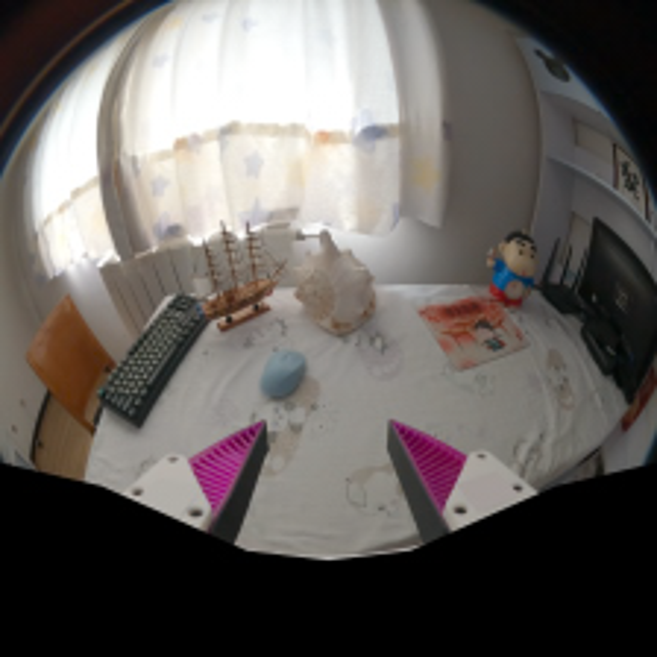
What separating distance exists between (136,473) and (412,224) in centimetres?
98.9

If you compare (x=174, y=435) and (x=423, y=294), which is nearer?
(x=174, y=435)

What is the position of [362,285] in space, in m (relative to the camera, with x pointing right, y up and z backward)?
(0.065, 0.081, -0.493)

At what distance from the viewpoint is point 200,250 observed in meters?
0.703

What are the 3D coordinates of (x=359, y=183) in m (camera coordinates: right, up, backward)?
(0.081, 0.385, -0.606)

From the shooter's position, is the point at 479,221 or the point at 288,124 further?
the point at 479,221

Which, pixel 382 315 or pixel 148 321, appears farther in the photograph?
pixel 148 321

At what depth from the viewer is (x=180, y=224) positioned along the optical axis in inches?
28.37

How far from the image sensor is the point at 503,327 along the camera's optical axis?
0.542m

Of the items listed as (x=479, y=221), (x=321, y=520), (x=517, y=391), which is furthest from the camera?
(x=479, y=221)

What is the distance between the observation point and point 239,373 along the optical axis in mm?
451

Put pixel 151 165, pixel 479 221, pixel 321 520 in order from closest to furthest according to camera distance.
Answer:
pixel 321 520 < pixel 151 165 < pixel 479 221

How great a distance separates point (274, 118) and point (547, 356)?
0.977 meters

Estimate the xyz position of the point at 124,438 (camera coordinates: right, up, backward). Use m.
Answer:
(-0.370, -0.201, -0.313)

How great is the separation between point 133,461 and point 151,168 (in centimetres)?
83.1

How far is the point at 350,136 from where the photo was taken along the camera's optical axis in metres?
0.526

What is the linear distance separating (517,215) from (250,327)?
1.027m

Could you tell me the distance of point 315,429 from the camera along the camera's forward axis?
0.373 meters

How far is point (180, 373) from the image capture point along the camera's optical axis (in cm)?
43.9

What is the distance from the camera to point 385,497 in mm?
287

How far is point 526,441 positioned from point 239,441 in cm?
47.2

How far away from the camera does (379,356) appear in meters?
0.487

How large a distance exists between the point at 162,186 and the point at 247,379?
72.3 centimetres
